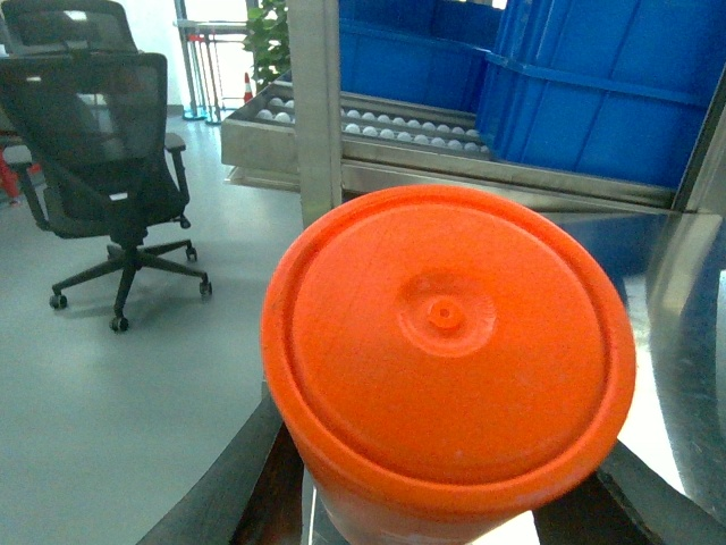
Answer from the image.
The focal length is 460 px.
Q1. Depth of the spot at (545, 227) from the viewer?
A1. 6.6 centimeters.

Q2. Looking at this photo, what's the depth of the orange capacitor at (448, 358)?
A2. 6.1 centimeters.

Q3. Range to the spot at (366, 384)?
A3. 6.1 centimeters.

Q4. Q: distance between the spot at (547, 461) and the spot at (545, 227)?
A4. 3.2 centimeters.

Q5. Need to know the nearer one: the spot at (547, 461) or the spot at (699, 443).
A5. The spot at (547, 461).

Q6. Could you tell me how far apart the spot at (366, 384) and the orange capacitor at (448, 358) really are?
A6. 1.2 centimeters.

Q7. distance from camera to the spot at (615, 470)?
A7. 6.8 centimeters.

